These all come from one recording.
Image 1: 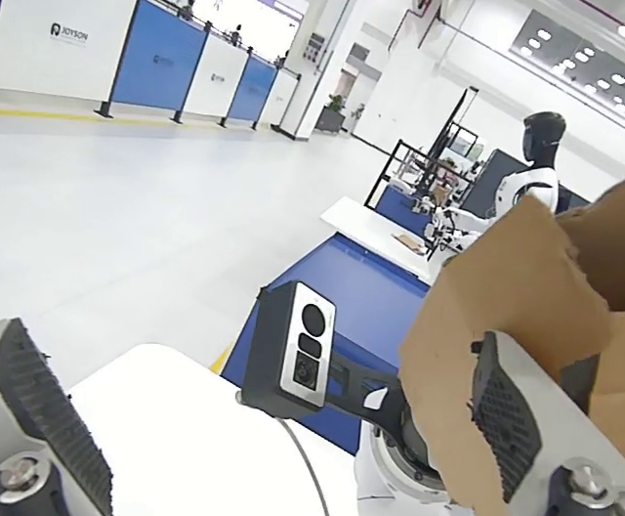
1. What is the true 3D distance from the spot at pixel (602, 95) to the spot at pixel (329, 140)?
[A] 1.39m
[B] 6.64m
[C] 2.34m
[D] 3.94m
D
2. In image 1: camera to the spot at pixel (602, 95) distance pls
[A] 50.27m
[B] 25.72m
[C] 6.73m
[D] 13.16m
C
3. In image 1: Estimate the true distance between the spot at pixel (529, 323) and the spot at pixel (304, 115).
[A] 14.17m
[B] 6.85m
B
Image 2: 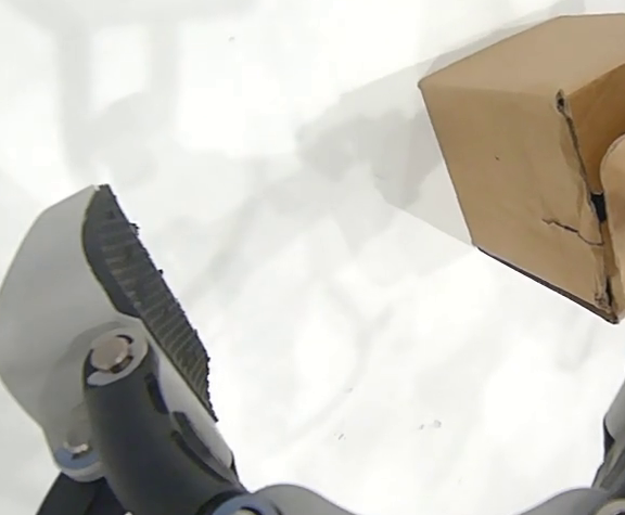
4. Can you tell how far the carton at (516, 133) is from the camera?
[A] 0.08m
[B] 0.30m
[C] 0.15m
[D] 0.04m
C
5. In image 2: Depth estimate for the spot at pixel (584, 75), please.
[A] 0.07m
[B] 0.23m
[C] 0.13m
C
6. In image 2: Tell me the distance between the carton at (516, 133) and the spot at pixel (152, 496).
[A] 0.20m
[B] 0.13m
B
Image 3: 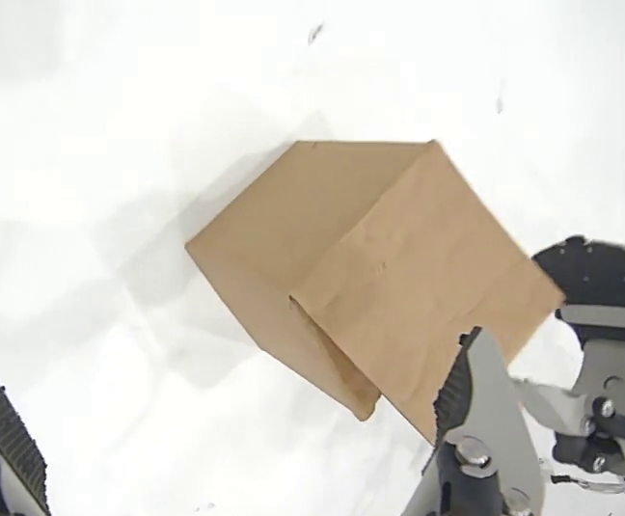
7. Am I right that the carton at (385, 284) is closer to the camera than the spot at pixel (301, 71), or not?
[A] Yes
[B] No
A
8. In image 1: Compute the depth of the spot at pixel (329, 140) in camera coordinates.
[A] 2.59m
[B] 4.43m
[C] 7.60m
C
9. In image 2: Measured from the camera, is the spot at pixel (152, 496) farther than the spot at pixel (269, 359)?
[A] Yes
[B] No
B
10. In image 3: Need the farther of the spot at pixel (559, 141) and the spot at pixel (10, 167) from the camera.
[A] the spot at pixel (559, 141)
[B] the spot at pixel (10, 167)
A
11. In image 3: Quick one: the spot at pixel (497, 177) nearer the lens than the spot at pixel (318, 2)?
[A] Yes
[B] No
B
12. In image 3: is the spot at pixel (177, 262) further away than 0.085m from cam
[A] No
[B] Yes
B
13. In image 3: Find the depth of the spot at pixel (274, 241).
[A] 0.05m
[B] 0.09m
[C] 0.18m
C
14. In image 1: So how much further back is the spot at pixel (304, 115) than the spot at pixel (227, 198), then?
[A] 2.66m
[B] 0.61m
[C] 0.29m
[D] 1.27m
A
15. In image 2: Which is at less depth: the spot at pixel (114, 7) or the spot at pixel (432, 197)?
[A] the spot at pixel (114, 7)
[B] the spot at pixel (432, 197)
A
